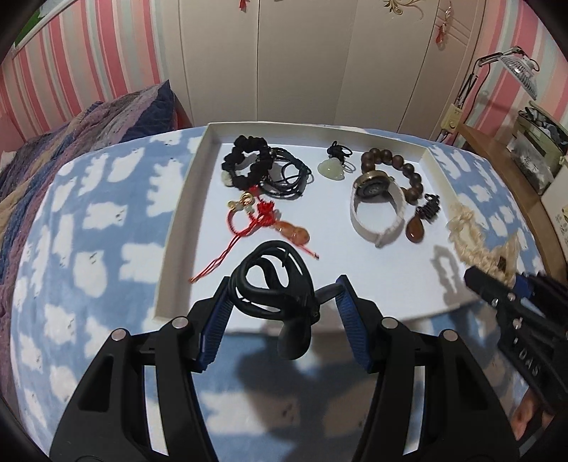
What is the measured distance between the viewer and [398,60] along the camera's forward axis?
709mm

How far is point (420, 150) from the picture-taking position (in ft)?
0.92

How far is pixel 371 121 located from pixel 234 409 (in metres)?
1.26

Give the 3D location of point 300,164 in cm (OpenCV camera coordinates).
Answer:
(2.0, -7.4, 25.2)

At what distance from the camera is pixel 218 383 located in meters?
0.13

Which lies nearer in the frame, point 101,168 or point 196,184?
point 196,184

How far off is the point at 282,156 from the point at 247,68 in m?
0.78

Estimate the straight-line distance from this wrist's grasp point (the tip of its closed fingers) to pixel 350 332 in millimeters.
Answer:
54

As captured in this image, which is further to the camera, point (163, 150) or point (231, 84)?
point (231, 84)

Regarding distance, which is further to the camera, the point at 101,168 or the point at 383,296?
the point at 101,168

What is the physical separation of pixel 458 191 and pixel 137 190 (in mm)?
473

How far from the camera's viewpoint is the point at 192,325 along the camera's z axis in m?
0.07

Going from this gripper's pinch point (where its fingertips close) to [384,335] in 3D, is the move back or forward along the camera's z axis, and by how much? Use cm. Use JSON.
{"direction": "back", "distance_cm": 6.2}

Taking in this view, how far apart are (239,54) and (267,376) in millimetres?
1001

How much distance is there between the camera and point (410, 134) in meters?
1.09

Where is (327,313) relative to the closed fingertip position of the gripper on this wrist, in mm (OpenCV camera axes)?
(37, 38, 41)

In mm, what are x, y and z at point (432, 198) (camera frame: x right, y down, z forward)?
(194, -38, 238)

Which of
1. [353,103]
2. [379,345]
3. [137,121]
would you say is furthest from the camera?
[353,103]

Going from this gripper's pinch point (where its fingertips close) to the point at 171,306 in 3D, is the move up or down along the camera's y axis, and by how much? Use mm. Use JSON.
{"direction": "down", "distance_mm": 28}

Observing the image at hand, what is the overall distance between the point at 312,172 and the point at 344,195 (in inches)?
1.91

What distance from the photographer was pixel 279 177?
246 millimetres

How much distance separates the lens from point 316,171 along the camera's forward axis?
0.851ft

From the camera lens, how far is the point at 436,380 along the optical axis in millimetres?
48

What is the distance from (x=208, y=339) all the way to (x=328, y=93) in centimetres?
108.7

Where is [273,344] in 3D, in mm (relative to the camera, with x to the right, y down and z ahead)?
(-8, 93, 155)

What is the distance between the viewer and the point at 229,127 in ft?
0.84

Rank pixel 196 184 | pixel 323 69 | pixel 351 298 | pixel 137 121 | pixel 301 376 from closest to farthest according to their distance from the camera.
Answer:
pixel 351 298 < pixel 301 376 < pixel 196 184 < pixel 137 121 < pixel 323 69
